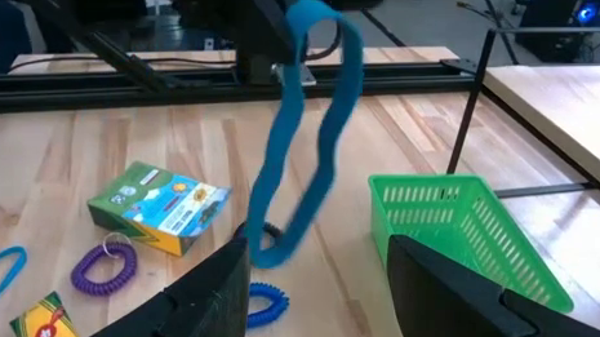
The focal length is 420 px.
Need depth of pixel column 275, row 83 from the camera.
60.9 cm

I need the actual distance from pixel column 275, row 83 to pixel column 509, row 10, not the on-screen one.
376.7 cm

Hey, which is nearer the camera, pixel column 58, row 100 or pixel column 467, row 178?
pixel column 467, row 178

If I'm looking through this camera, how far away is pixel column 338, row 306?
33.8 cm

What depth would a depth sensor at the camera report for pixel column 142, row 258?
35.9 cm

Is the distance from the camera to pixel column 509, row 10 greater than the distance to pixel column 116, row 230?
yes

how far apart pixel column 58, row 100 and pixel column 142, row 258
29.9 cm

